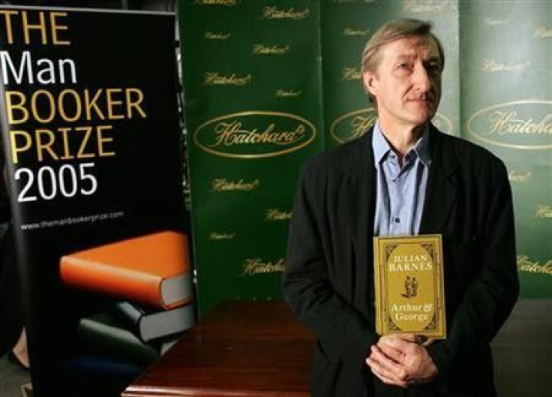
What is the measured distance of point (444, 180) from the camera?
4.10ft

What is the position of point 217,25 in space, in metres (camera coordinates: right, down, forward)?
(-0.26, -0.77, 2.66)

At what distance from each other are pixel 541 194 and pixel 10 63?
2310 mm

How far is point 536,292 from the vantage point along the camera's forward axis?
8.71 feet

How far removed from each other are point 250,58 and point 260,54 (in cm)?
5

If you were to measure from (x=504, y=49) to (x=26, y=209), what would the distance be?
215cm

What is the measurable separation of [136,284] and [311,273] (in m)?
1.64

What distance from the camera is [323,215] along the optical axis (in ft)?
4.33

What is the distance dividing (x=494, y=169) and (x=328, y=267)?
416mm

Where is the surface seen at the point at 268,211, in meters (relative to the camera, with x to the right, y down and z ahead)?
(-0.03, 0.06, 2.76)

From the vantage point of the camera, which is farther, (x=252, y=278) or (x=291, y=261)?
(x=252, y=278)

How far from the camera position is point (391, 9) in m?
2.60

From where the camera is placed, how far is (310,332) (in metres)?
2.27

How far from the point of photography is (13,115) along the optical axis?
2.44m

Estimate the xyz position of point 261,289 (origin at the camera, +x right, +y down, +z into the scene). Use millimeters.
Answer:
(-69, 427, 2797)

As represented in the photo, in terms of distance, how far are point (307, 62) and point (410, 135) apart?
144 cm

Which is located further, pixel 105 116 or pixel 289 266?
pixel 105 116

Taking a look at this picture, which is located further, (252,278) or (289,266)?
(252,278)

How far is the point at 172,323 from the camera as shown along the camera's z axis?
286 cm

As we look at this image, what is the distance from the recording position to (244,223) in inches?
109

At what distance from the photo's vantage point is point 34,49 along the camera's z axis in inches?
96.3
